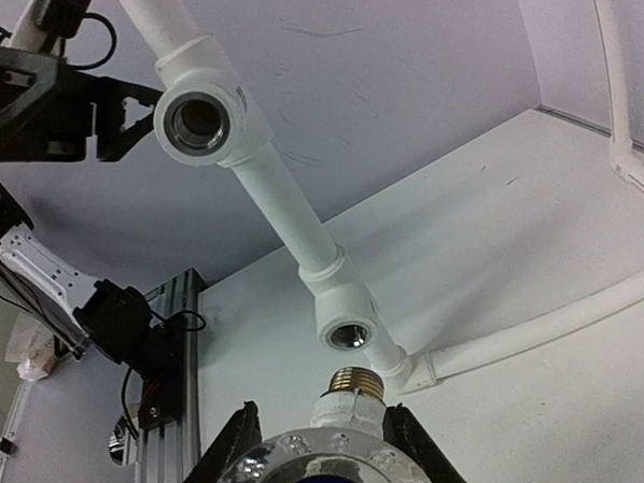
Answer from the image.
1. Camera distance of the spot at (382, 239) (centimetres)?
roughly 51.6 centimetres
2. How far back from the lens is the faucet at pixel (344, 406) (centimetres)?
roughly 9.9 centimetres
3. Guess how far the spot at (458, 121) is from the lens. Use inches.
roughly 23.9 inches
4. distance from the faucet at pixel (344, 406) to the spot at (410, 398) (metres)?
roughly 0.254 metres
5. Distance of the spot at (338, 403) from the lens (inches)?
roughly 4.0 inches
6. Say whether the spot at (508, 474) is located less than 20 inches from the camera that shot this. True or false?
true
